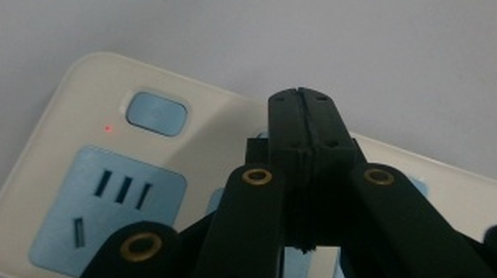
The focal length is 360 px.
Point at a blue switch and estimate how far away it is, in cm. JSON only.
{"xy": [157, 114], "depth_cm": 11.6}
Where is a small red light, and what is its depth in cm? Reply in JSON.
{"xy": [107, 129], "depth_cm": 11.1}
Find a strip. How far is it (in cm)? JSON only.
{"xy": [81, 145], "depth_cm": 10.8}
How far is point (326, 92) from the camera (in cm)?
16.0
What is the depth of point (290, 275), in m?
0.104
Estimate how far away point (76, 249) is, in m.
0.099
